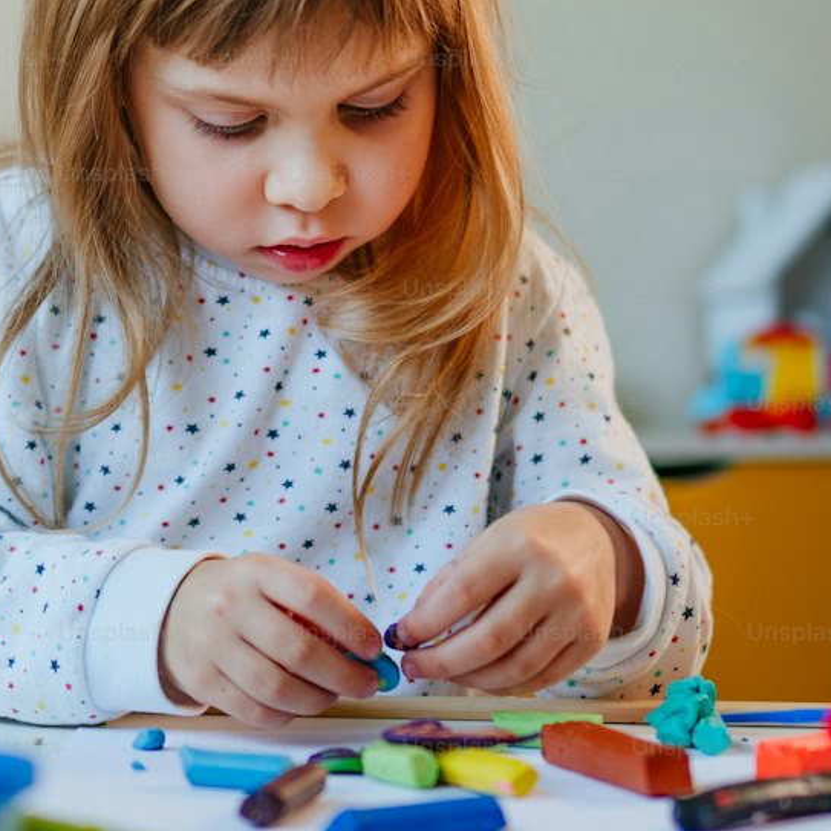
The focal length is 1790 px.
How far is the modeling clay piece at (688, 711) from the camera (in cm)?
71.7
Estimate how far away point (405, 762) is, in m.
0.637
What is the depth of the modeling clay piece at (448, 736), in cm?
68.9
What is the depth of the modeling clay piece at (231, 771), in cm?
62.7
